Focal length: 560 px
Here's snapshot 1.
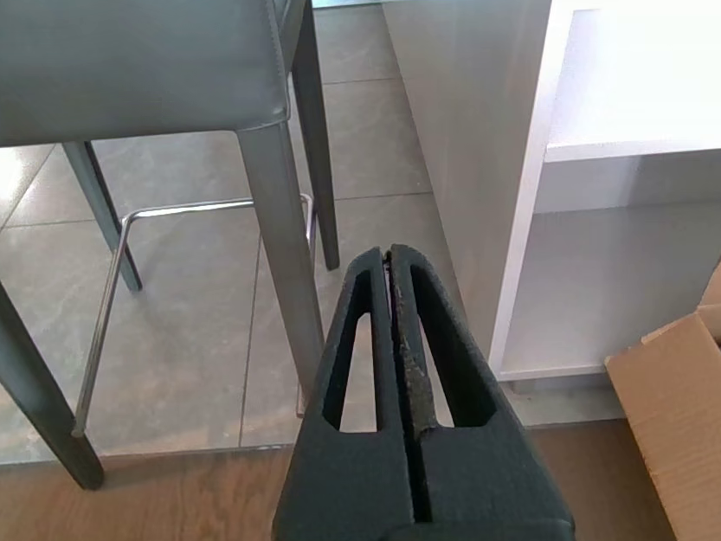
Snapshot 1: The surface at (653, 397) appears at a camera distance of 64 centimeters.
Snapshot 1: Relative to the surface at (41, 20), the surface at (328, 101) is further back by 122 centimeters.
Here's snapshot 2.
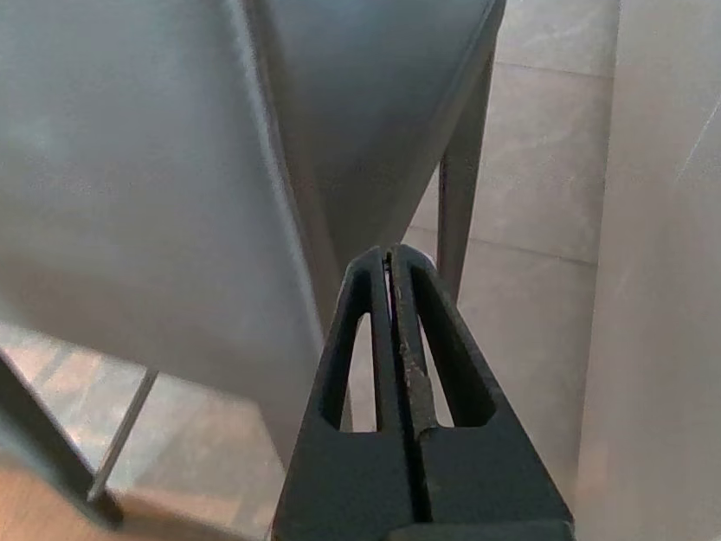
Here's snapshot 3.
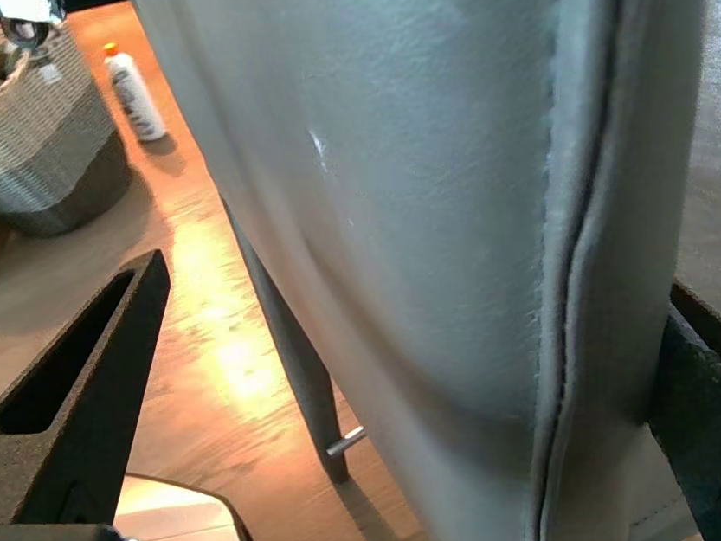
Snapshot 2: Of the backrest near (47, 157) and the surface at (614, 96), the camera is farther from the surface at (614, 96).
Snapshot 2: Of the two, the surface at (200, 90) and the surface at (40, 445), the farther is the surface at (40, 445).
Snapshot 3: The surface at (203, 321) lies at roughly 107 centimeters from the camera.
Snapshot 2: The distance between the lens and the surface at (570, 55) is 137 centimeters.
